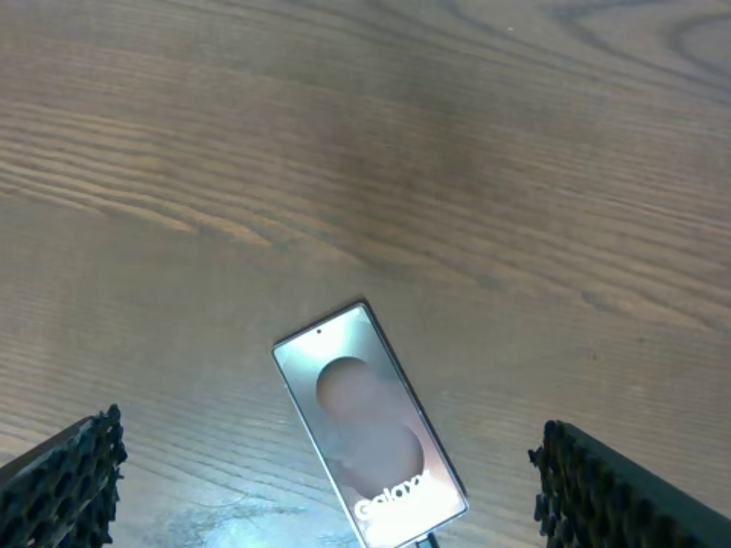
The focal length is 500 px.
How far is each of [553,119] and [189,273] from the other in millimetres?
319

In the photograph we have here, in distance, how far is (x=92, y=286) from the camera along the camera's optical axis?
36.7cm

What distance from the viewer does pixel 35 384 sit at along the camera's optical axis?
1.154 feet

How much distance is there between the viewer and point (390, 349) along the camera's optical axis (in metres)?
0.365

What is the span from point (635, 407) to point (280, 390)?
262 mm

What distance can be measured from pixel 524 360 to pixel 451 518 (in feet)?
0.410

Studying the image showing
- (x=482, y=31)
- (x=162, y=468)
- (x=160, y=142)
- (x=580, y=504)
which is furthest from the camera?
(x=482, y=31)

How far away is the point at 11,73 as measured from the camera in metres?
0.396

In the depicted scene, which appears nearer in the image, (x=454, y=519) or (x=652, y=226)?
(x=454, y=519)

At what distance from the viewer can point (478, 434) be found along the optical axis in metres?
0.364

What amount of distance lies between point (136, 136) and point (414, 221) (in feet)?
0.773

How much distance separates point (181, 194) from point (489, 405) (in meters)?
0.286

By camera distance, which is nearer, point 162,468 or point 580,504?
point 580,504

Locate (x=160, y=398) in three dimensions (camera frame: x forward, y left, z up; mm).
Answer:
(355, 151, -91)

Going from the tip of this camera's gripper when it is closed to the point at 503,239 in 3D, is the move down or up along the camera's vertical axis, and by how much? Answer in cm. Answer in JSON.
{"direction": "up", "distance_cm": 6.1}

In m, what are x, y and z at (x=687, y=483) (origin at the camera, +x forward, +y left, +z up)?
(0.366, -0.232, -0.151)

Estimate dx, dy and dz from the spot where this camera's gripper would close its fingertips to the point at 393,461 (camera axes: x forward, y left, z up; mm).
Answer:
(257, -26, -100)

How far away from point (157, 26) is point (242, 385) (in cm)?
31.1

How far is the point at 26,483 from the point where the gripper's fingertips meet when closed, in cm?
5.1

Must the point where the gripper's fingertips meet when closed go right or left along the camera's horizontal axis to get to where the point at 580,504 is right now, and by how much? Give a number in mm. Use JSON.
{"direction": "right", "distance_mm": 41}

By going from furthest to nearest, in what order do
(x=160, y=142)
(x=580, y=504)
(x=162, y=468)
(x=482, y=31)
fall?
1. (x=482, y=31)
2. (x=160, y=142)
3. (x=162, y=468)
4. (x=580, y=504)

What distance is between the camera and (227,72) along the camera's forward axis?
16.02 inches

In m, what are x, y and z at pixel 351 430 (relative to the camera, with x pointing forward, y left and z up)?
(0.354, 0.011, -0.112)

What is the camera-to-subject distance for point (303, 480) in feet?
1.151

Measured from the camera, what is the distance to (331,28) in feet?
1.377

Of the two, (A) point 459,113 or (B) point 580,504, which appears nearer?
(B) point 580,504

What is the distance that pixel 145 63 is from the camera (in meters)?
0.405
